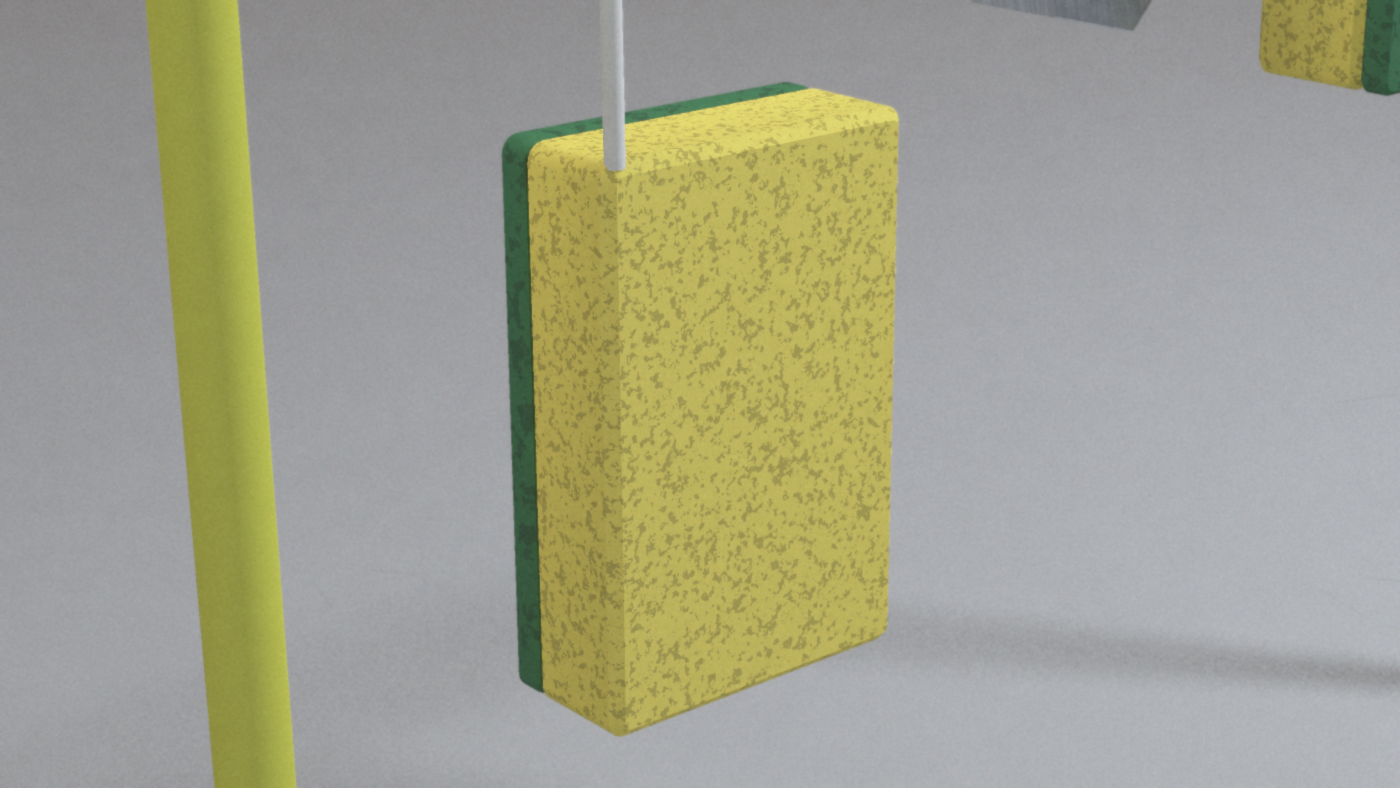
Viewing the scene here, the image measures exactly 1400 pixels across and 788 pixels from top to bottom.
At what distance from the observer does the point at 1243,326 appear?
1.095 metres

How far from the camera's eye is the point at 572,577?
40.3cm

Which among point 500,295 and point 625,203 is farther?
point 500,295

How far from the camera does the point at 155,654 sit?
792 millimetres

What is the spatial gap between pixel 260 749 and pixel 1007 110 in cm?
118.8

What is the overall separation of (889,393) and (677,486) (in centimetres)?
4.8

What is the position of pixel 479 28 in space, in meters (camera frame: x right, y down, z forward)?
(-0.156, -0.259, 1.745)

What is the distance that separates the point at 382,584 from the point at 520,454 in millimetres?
445

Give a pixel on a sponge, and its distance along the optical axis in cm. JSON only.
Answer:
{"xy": [700, 396], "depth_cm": 39.6}

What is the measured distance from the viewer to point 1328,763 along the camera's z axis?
71.5 centimetres

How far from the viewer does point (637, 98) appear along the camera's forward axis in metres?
1.532

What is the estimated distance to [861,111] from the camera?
1.330 ft

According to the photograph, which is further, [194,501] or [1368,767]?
[1368,767]

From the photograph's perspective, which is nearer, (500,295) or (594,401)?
(594,401)

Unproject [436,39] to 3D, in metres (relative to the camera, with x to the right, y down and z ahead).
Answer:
(-0.183, -0.247, 1.710)

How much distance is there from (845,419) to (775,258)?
3.6 centimetres

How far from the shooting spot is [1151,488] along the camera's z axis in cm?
91.6

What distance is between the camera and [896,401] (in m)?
1.008
